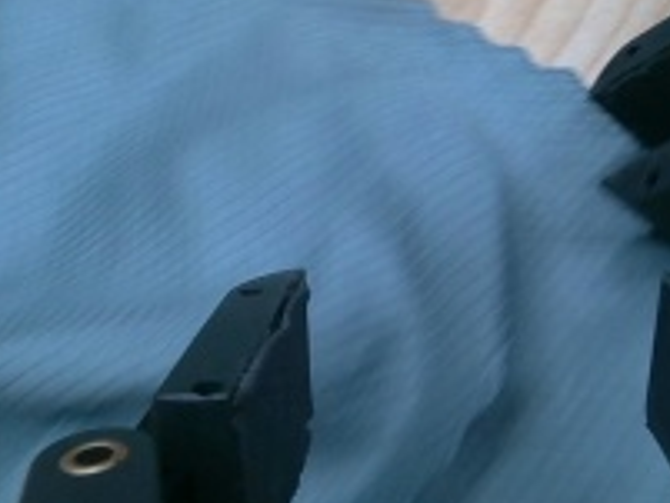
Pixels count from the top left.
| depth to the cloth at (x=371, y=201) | 140 millimeters |
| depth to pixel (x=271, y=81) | 167 millimeters |
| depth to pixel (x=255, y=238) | 133 millimeters |
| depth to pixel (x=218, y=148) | 158 millimeters |
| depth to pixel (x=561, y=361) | 129 millimeters |
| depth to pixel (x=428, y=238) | 137 millimeters |
